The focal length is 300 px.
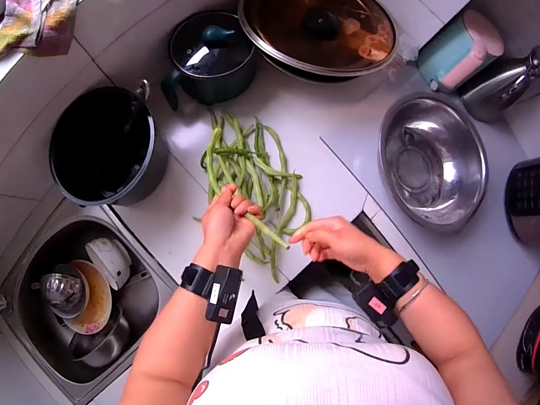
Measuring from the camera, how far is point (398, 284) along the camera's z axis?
1.205 feet

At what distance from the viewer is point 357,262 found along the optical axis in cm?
41.5

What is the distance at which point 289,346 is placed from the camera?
27.3cm

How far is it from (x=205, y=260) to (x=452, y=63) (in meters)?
0.689

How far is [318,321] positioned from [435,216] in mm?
423

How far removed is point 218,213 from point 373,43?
487 mm

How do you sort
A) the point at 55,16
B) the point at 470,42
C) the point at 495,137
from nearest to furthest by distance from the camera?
the point at 55,16, the point at 470,42, the point at 495,137

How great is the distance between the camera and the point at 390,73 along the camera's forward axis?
1.915 ft

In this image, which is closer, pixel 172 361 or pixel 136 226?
pixel 172 361

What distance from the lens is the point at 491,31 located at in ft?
1.584

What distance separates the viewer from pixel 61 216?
581 millimetres

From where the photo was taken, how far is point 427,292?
0.353 meters

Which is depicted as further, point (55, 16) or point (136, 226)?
point (136, 226)

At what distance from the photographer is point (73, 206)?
58.8 cm

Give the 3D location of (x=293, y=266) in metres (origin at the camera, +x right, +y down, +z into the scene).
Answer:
(0.051, 0.136, 0.634)

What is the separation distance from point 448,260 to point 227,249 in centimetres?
55.7

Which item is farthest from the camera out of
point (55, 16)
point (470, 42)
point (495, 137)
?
point (495, 137)

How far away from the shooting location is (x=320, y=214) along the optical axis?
65.4 centimetres

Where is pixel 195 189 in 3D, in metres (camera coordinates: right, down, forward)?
(-0.154, -0.028, 0.617)

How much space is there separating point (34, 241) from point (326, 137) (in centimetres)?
74.0

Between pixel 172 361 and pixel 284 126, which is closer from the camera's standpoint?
pixel 172 361

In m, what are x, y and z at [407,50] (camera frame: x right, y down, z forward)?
(0.294, -0.330, 0.544)

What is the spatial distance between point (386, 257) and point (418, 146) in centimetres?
41.4
